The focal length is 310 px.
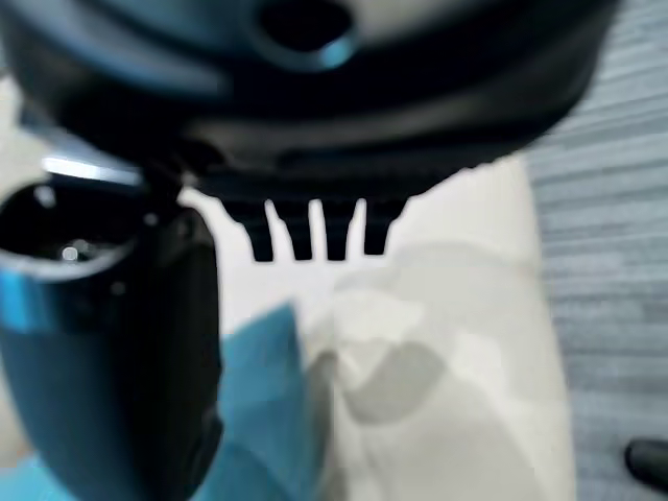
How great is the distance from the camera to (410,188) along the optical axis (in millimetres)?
75

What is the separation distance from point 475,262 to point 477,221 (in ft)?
0.129

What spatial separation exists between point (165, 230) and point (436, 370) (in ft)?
0.650

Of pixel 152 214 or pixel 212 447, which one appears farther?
pixel 212 447

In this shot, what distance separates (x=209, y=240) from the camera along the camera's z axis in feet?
0.257

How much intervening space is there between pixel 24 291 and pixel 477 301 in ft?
0.765

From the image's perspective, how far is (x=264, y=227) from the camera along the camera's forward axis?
0.379 ft

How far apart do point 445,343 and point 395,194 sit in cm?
17.0

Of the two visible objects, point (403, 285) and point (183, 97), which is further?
point (403, 285)

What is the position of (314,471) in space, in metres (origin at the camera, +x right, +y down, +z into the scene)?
(-0.012, 0.144, 0.216)

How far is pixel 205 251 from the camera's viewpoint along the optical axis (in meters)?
0.076

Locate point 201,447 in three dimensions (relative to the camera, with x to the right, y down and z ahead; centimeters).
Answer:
(-3.6, 5.1, 8.7)

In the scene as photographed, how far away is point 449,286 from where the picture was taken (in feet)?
0.783

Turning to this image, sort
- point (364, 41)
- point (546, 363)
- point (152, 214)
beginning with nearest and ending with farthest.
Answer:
point (364, 41), point (152, 214), point (546, 363)

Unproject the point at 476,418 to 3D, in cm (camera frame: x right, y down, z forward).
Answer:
(8.6, 9.3, 18.8)

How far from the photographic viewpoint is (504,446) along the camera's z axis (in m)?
0.177

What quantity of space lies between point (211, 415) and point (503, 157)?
3.83 inches

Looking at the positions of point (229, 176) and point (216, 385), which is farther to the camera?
point (216, 385)

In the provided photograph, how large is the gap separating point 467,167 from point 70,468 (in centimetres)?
10.4

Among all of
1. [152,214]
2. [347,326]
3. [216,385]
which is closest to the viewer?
[152,214]

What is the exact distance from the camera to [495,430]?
181 mm

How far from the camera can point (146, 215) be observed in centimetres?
6.0

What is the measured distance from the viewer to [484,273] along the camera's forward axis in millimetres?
233
